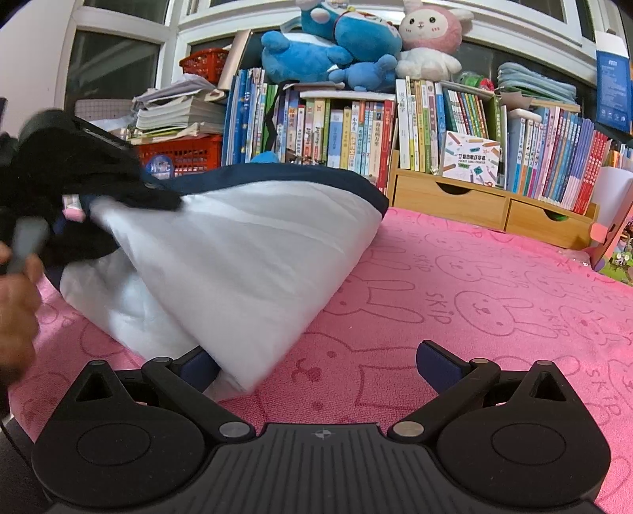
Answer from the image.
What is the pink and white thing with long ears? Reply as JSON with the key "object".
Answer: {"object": "plush bunny"}
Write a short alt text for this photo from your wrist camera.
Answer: Gripper over pink bed, folded fabric, bookshelf behind
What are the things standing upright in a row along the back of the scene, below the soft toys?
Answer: Books
Find the distance between the surface at (x=275, y=34) and the pink tabletop at (x=475, y=301). Report lengths in inches.
Answer: Roughly 23.3 inches
What's the depth to the surface at (x=275, y=34) (inches)?
Answer: Roughly 17.8 inches
Of the two, the surface at (x=291, y=24) and the pink tabletop at (x=475, y=301), which one is farther back?
Answer: The surface at (x=291, y=24)
What's the depth to the surface at (x=554, y=356) (inches)?
Answer: Roughly 6.8 inches
